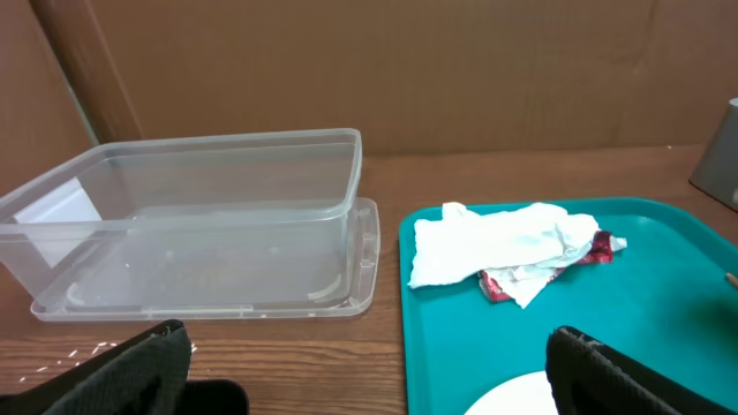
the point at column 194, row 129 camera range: 64 centimetres.
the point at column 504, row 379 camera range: 26 centimetres.
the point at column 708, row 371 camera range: 25 centimetres.
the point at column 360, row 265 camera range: 37 centimetres.
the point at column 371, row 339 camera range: 30 centimetres.
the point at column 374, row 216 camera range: 44 centimetres.
